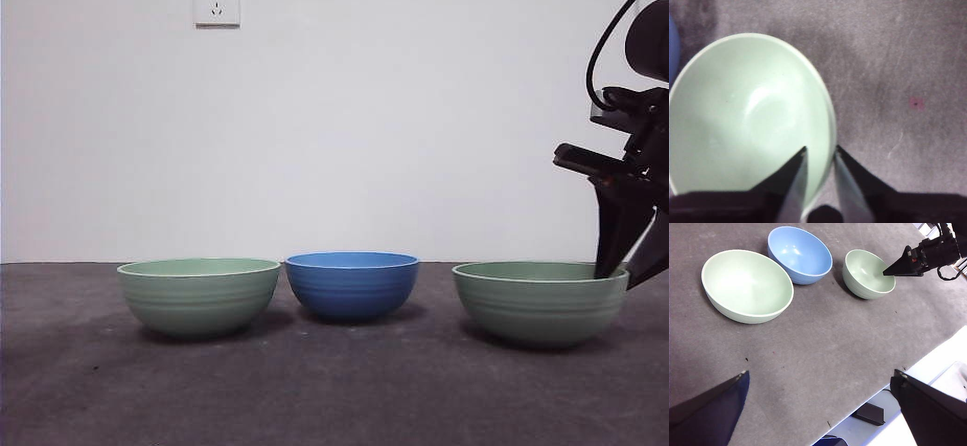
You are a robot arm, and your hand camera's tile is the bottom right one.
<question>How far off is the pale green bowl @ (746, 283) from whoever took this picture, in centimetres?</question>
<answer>38.6 centimetres</answer>
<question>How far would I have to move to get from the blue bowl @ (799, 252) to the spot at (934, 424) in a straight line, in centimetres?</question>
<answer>47.0 centimetres</answer>
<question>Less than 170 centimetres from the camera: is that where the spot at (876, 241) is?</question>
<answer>yes</answer>
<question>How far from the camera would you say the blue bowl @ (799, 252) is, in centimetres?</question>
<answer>49.0 centimetres</answer>
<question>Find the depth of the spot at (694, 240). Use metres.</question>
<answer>0.398 metres</answer>
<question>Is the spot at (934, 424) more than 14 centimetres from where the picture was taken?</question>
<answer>no</answer>
